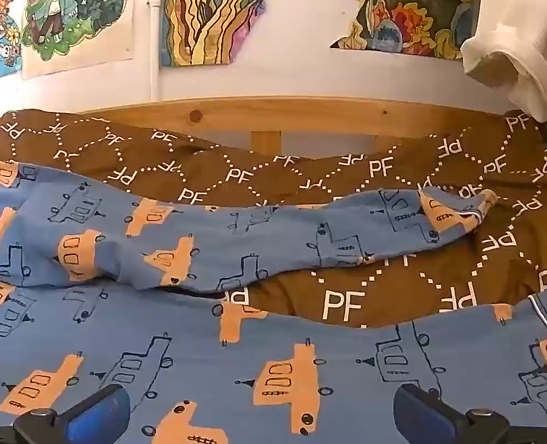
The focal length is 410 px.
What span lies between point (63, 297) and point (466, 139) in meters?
0.498

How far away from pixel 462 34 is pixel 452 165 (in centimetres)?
30.3

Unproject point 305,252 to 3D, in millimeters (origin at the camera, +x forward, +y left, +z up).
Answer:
(361, -29, -27)

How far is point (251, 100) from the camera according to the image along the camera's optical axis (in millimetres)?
616

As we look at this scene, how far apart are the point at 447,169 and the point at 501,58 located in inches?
6.72

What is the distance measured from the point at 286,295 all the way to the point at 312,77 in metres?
0.448

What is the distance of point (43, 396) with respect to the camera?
23.5 centimetres

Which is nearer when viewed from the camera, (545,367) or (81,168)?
(545,367)

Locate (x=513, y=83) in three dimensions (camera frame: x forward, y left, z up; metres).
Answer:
(0.414, -0.288, 0.180)

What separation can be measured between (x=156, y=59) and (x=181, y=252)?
1.460 ft

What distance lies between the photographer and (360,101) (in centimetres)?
59.3

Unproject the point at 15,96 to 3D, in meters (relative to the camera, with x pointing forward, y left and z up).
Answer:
(0.717, 0.541, 0.293)

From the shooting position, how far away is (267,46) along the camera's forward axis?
65.2 cm

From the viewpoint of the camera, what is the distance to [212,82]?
0.678 metres

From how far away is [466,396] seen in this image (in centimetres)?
21.5

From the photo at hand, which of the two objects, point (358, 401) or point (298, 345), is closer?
point (358, 401)

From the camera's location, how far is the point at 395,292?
1.085 ft

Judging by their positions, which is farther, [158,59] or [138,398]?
[158,59]

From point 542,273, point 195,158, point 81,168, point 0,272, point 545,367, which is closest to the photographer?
point 545,367

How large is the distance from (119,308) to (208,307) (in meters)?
0.081

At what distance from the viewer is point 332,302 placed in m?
0.330

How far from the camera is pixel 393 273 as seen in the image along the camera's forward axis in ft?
1.121

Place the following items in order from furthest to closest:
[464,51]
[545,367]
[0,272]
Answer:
[464,51] > [0,272] > [545,367]
